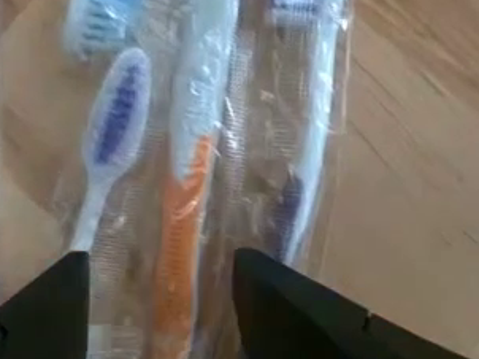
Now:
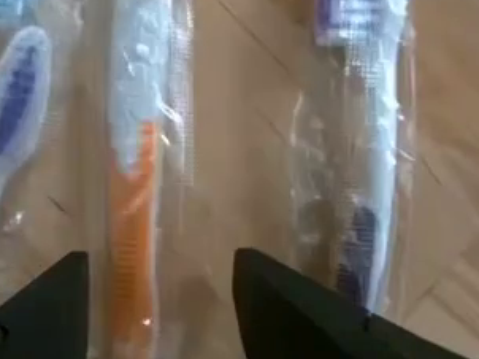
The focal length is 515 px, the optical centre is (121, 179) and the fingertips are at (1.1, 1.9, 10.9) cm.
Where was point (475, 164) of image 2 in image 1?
out of view
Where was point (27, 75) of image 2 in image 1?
[129, 91]
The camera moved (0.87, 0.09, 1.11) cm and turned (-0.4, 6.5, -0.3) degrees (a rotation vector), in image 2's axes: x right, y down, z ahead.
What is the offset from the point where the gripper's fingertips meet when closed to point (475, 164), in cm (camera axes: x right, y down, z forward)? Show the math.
In image 1: out of view, so can't triangulate
Depth by eye ≈ 10.7 cm
Right of the camera = (x - centre x) * depth / focal length = (475 - 121) * 10.7 / 515 = 7.4 cm
Down from the camera = (y - centre y) * depth / focal length = (164 - 179) * 10.7 / 515 = -0.3 cm
Offset = (right, down, depth) - fingertips = (7.4, -0.3, 10.7) - (1.1, 1.9, 10.9) = (6.3, -2.2, -0.2) cm
If I closed now, would that point be between the fingertips? no
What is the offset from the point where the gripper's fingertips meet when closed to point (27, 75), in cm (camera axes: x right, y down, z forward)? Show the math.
In image 1: (129, 91)
Lens distortion: small
With the camera's turn undone = (129, 91) rotated by (0.4, -6.5, 0.3) degrees = (71, 87)
Disparity in x = 71 - 27 = 44 px
Pixels from centre = 71 - 121 = -50 px
Depth = (focal length * move right - pixels from centre * move ahead) / disparity = (515 * 0.87 - (-50) * 1.11) / 44 = (448.05 - (-55.5)) / 44 = 503.55 / 44 = 11.4 cm
Right of the camera = (x - centre x) * depth / focal length = (27 - 121) * 11.4 / 515 = -2.1 cm
Down from the camera = (y - centre y) * depth / focal length = (75 - 179) * 11.4 / 515 = -2.3 cm
Offset = (right, down, depth) - fingertips = (-2.1, -2.3, 11.4) - (1.1, 1.9, 10.9) = (-3.2, -4.2, 0.5) cm
If I closed now, would that point be between the fingertips? no
